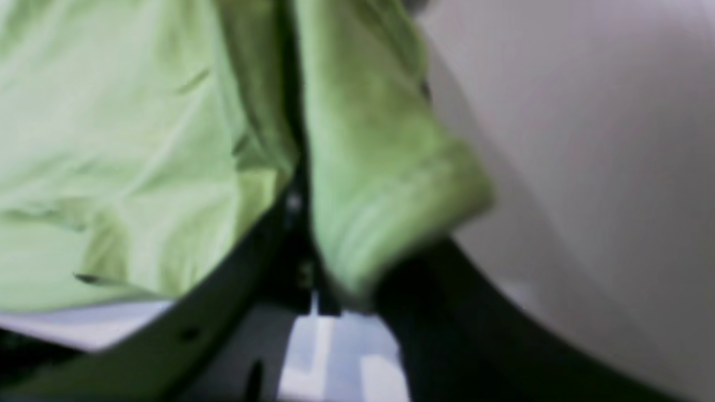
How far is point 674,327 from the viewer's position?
0.345 ft

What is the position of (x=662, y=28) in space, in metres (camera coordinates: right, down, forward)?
(0.080, -0.045, 0.103)

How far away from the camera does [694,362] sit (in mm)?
104

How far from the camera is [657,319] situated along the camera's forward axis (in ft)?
0.352

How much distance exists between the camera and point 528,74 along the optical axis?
11.8 centimetres

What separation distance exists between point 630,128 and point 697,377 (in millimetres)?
69

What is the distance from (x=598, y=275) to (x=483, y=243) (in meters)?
0.033

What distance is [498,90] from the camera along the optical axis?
122mm

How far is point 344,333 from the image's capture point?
6.22 inches

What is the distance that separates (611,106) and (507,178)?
3.3cm

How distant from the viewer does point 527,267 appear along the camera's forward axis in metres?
0.122

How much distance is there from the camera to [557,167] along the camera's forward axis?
0.381 feet

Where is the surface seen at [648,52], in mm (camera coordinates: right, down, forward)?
(78, -40, 105)

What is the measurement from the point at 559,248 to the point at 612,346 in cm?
3.1

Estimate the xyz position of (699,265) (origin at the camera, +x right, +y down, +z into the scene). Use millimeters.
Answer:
(89, 17, 102)

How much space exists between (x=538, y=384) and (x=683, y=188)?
87 mm

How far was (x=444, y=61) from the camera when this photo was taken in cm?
13.0
